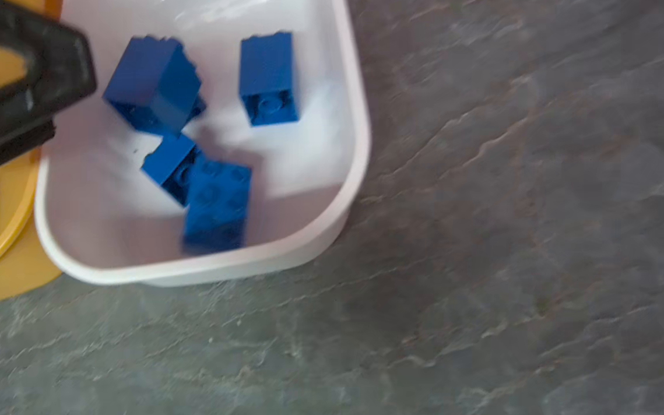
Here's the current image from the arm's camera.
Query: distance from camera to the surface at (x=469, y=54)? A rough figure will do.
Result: Around 258 mm.
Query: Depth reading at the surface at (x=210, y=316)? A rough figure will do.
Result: Around 212 mm.
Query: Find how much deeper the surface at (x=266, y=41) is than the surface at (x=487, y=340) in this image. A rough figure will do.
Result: Around 33 mm.
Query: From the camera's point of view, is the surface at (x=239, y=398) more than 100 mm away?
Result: Yes.
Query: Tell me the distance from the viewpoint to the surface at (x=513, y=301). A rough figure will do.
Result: Around 205 mm.
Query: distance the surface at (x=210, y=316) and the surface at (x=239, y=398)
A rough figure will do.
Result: Around 44 mm.
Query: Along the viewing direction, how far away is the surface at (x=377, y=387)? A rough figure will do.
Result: Around 195 mm.
